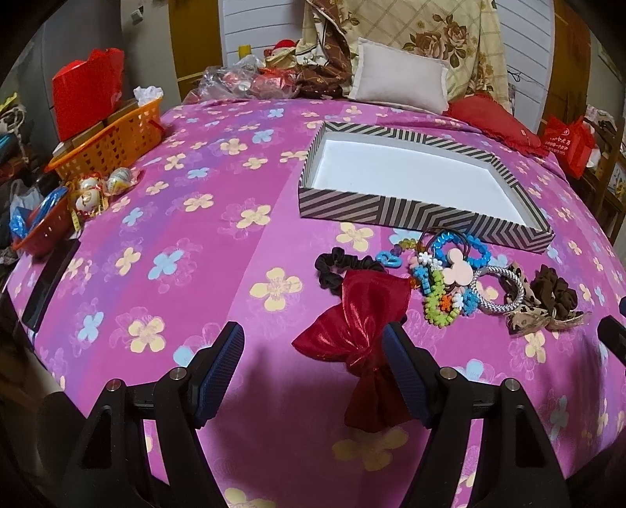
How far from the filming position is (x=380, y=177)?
298mm

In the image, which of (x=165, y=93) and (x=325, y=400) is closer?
(x=325, y=400)

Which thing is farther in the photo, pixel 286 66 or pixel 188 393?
pixel 286 66

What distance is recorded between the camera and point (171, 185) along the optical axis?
0.308m

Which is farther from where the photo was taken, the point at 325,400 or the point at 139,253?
the point at 139,253

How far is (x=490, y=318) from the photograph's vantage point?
164 millimetres

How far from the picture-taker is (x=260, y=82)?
2.380 ft

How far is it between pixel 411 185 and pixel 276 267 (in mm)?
211

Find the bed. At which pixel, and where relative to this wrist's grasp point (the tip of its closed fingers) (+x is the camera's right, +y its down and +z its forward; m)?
(204, 203), offset (-0.136, -0.109, 0.141)

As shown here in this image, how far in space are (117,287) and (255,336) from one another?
6.55 inches

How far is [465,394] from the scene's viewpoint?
57 millimetres

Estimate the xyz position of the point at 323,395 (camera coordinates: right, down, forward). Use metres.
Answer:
(0.006, 0.084, 0.137)

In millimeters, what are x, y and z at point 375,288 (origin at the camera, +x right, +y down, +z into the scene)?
(40, 17, 151)

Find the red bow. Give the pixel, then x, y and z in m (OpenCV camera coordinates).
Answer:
(354,328), at (0.025, 0.040, 0.143)

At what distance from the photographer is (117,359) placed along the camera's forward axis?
0.140 meters

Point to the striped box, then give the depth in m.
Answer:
[423, 216], 0.214 m

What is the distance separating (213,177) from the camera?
311 mm

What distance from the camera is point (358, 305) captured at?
0.148 m

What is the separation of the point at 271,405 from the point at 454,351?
0.136 metres

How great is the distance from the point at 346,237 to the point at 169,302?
6.81 inches
